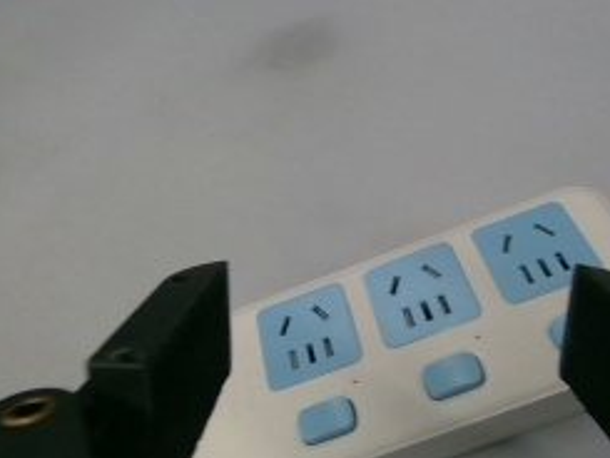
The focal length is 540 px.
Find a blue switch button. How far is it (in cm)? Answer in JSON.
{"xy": [454, 374], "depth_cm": 16.7}
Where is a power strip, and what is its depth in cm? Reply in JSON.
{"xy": [397, 359], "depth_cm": 17.7}
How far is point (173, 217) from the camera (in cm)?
29.0
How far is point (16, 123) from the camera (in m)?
0.40
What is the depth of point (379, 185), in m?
0.26
